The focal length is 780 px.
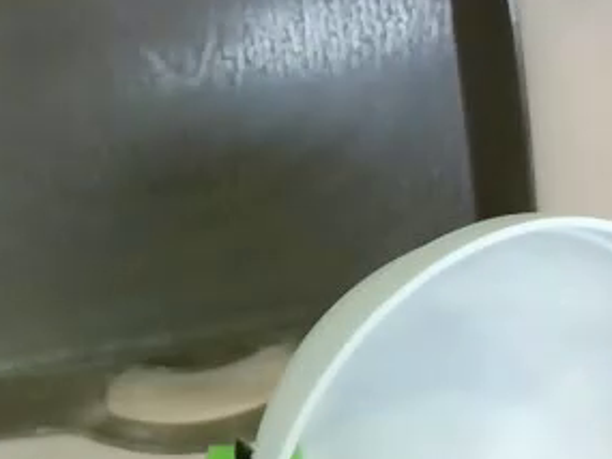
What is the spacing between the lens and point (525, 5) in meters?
0.31

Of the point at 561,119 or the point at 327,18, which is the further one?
the point at 561,119

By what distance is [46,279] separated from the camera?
1.036 feet

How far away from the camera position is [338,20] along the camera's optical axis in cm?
30.1

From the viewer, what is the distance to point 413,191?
1.061 ft

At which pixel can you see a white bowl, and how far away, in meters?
[520, 417], 0.159 meters

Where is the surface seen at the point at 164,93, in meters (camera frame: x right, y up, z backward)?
(-0.056, 0.054, -0.301)

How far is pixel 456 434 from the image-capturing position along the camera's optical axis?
157 millimetres

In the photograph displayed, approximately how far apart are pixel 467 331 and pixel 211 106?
18.3 cm

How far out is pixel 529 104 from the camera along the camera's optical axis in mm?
323

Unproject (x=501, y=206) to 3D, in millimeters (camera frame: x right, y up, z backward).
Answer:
(82, 9, -319)

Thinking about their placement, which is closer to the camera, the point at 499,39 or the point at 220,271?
the point at 499,39

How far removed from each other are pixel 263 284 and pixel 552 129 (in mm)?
142

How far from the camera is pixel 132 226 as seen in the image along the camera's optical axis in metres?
0.31

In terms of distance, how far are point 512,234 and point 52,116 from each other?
8.75 inches

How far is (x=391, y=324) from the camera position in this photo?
0.470ft
